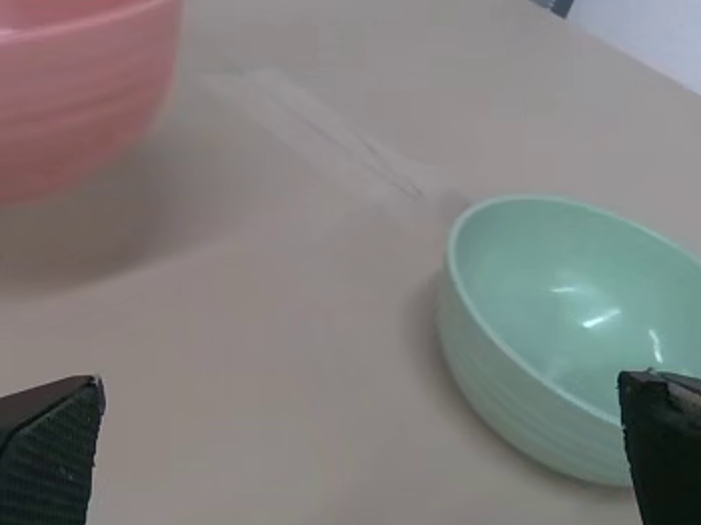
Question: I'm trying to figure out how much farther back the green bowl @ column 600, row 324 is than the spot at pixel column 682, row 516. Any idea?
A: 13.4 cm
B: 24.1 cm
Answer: B: 24.1 cm

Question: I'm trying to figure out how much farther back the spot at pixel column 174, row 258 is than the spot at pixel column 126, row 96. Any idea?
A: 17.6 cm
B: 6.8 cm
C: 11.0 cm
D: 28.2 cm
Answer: B: 6.8 cm

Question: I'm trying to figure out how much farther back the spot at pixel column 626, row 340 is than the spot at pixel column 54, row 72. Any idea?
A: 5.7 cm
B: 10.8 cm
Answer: B: 10.8 cm

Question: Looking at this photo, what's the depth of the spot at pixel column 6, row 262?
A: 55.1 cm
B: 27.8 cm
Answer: B: 27.8 cm

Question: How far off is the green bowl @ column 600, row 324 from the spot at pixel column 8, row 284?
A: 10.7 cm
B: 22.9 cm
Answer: B: 22.9 cm

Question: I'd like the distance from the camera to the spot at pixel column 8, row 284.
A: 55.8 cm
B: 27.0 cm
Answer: B: 27.0 cm

